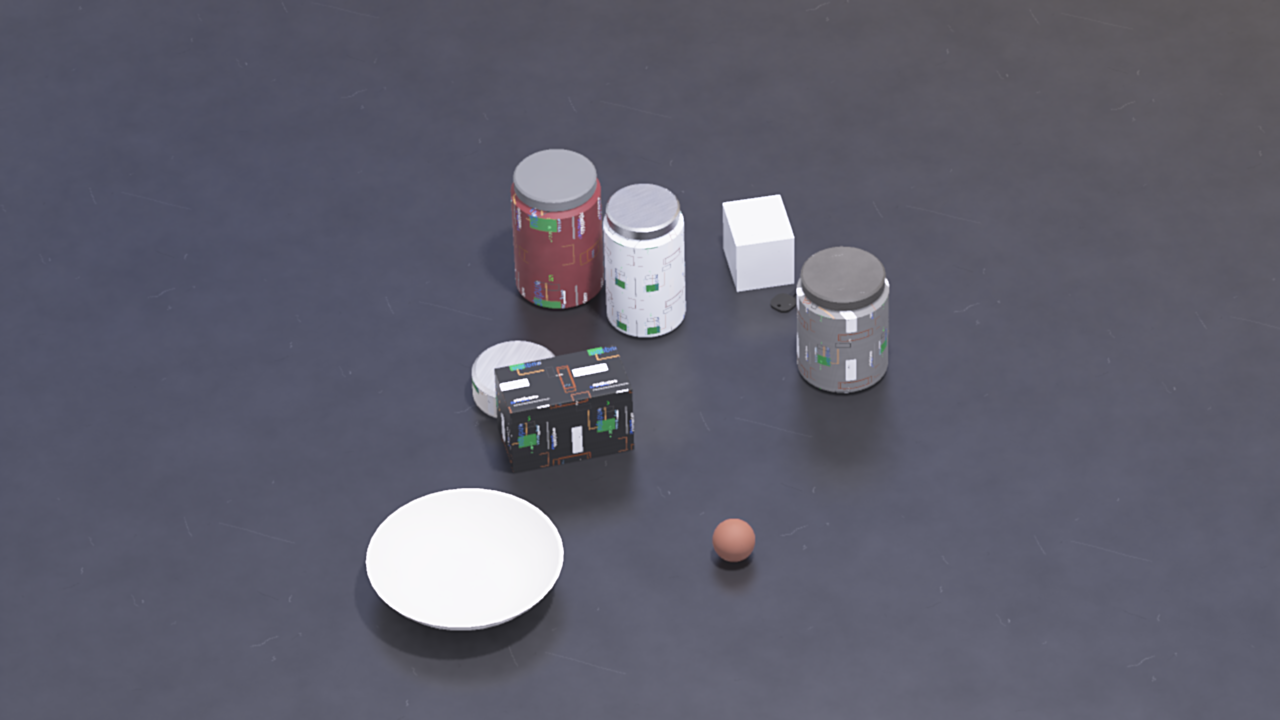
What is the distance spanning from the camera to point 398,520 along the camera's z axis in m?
4.323

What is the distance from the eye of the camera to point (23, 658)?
167.25 inches

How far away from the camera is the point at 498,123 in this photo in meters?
4.808

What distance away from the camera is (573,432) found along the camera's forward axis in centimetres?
439.9

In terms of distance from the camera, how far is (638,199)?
449.2 centimetres

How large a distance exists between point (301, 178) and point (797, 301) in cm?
59.4

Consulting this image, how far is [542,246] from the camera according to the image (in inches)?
178.36

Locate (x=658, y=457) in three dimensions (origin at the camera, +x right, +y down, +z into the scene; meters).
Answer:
(0.018, 0.093, 4.426)

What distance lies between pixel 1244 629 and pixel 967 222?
24.50 inches

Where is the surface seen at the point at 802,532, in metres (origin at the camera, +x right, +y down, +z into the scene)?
(0.152, 0.162, 4.345)

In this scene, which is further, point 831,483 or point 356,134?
point 356,134

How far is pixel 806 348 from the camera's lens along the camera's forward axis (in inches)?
175.82

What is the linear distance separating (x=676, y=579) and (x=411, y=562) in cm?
24.8

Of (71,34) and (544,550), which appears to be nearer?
(544,550)

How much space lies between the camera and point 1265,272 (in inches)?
181.22

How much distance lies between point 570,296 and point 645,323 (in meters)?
0.088

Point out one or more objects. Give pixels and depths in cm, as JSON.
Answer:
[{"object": "bowl", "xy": [464, 559], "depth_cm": 432.4}, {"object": "ball", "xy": [733, 540], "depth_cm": 429.1}]

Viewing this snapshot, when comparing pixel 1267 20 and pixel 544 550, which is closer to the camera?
pixel 544 550
